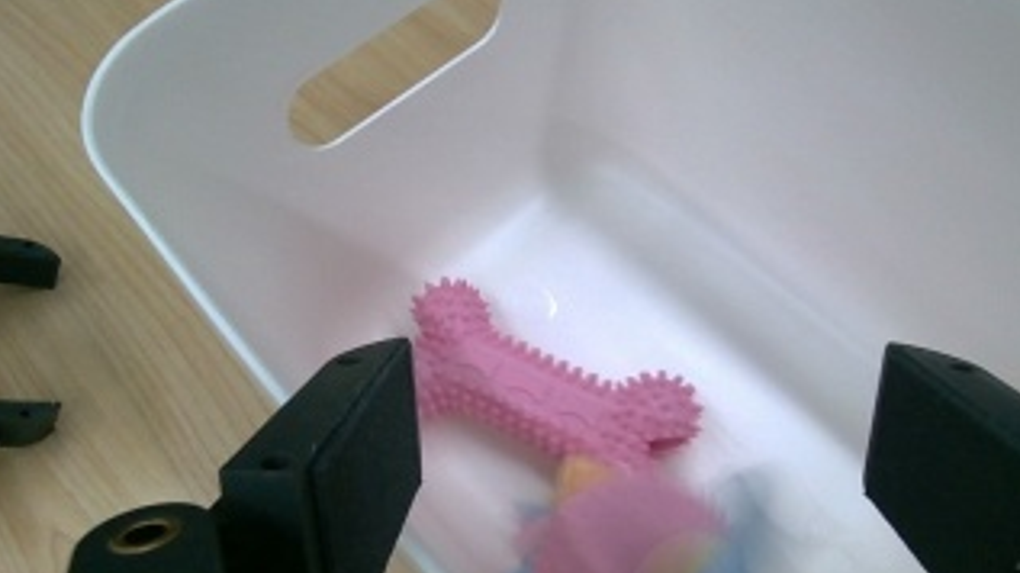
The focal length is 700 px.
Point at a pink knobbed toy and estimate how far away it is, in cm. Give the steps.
Location: (490, 381)
Endpoints: (416, 339), (696, 427)
Span in the image = √((696 − 416)² + (427 − 339)²) = 294 px
True span ≈ 10.8 cm
Distance = focal length × true span ÷ span in the image = 700 × 10.8 ÷ 294 = 25.7 cm
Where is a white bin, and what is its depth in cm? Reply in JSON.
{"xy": [748, 175], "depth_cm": 27.2}
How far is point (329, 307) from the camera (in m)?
0.260
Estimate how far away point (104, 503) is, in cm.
26.6
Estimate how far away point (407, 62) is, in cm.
35.5
